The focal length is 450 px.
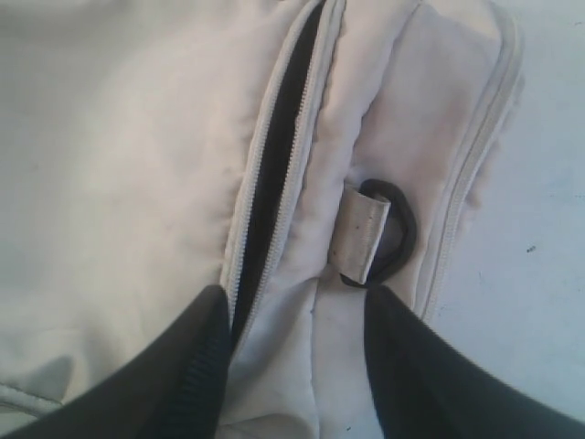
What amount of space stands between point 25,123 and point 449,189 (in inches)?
9.02

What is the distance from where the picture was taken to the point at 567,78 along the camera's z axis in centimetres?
35.0

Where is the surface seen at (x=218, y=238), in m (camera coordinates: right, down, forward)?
(-0.029, 0.015, 0.177)

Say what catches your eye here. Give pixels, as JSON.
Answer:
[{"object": "black strap ring", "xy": [384, 234]}]

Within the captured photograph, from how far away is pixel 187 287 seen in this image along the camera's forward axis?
180 mm

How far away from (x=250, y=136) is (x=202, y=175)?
0.028m

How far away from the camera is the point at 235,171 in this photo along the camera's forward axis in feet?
0.587

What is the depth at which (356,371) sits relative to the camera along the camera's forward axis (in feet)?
0.666

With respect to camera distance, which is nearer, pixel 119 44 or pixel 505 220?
pixel 119 44

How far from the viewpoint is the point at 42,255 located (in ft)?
0.760

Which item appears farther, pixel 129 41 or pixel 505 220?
pixel 505 220

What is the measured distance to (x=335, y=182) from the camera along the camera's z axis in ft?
0.604

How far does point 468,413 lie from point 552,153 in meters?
0.332

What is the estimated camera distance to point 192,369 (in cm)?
8.2

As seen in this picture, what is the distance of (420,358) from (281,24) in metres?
0.149

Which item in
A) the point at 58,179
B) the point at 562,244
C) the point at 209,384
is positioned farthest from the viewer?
the point at 562,244

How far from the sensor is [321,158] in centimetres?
17.6

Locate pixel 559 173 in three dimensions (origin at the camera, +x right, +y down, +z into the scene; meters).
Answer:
(0.199, -0.020, 0.338)
